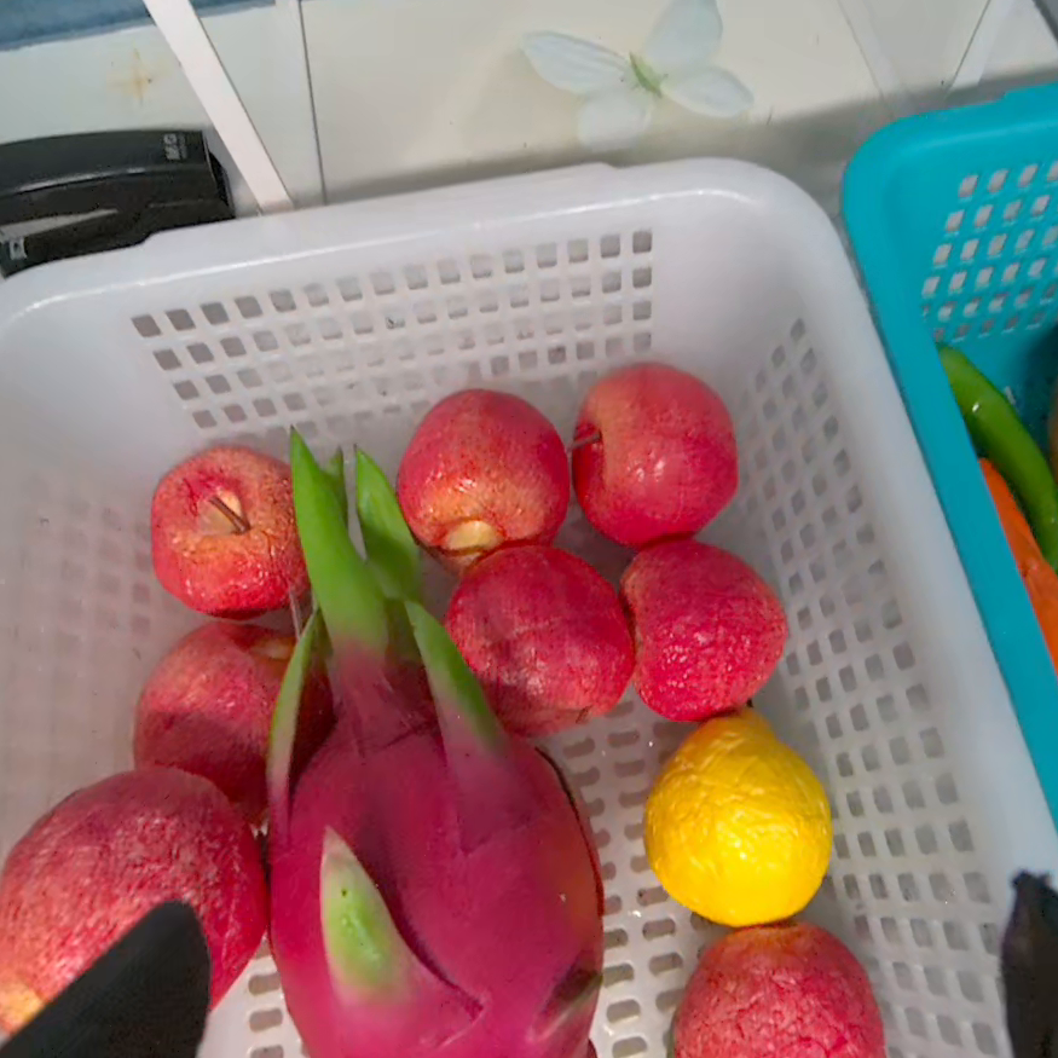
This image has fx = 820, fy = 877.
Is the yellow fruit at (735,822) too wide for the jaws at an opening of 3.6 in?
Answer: No.
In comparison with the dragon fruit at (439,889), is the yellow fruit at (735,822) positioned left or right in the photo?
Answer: Right.
